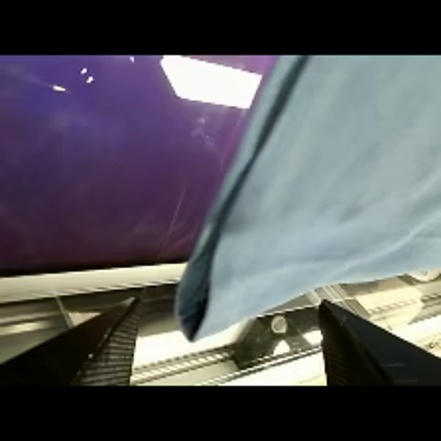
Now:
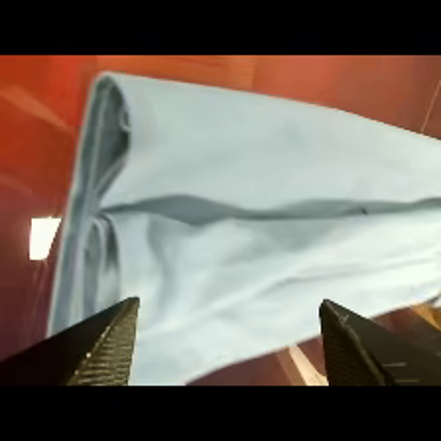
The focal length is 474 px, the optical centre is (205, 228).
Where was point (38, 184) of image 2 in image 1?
out of view
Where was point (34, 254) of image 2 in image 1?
out of view
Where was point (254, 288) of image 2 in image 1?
out of view
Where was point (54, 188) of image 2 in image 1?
out of view
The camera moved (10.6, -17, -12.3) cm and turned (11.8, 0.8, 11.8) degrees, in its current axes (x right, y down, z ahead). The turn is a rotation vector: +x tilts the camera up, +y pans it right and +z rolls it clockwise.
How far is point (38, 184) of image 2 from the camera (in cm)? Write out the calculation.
Same point in image 1: out of view, so can't triangulate
Depth ≈ 20.3 cm
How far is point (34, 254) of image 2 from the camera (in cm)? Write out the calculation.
Same point in image 1: out of view, so can't triangulate
Depth ≈ 21.6 cm
